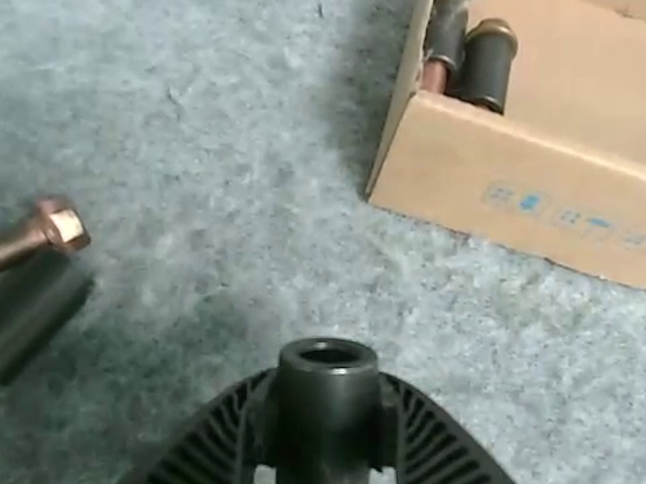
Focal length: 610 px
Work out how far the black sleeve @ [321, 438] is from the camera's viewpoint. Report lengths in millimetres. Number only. 110
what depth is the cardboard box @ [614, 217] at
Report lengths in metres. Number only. 0.184
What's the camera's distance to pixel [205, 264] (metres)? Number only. 0.187
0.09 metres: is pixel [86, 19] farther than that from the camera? Yes.
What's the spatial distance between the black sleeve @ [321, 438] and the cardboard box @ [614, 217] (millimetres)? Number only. 125
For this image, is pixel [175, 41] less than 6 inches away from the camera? No.
